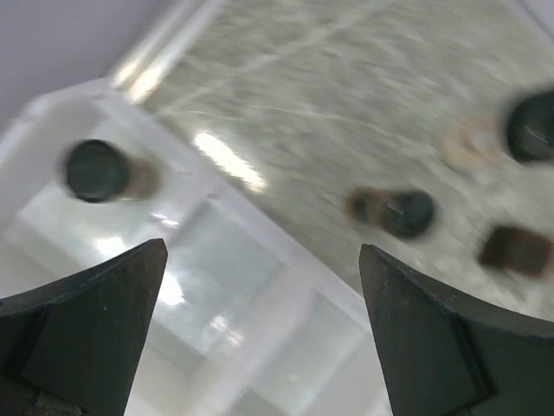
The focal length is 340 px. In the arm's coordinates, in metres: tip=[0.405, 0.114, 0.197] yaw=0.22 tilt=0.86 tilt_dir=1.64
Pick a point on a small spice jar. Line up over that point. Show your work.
Small spice jar: at (100, 173)
Spot straight below the gripper: (242, 225)
Gap right in the image ~ -0.092 m
Gap up in the image ~ 0.037 m
Image right, in the arm's axes = (cos(yaw), sin(yaw)) = (cos(0.22), sin(0.22)) = (0.976, 0.218)
Image up, in the arm's axes = (-sin(yaw), cos(yaw)) = (-0.218, 0.976)
Move = gap right * image right + gap up * image up = -0.092 * (0.976, 0.218) + 0.037 * (-0.218, 0.976) = (-0.098, 0.016) m
Goal = tip + move = (0.405, 0.114) + (-0.098, 0.016) = (0.307, 0.130) m
Length of the move = sqrt((-0.098)**2 + 0.016**2) = 0.099 m
Lined up before the move (within 0.02 m)? 0.099 >= 0.02, so no
